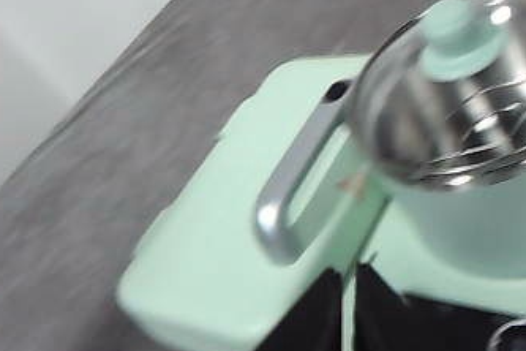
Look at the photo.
From the jaws, how far left or right is the lid seen at (495, 78) (millimetres)? Return JSON. Use signs: + is right.
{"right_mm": 82}
Determine if the end effector, advanced 100 mm along its pointing direction, would still be short of the lid seen at (495, 78). Return JSON.
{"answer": true}
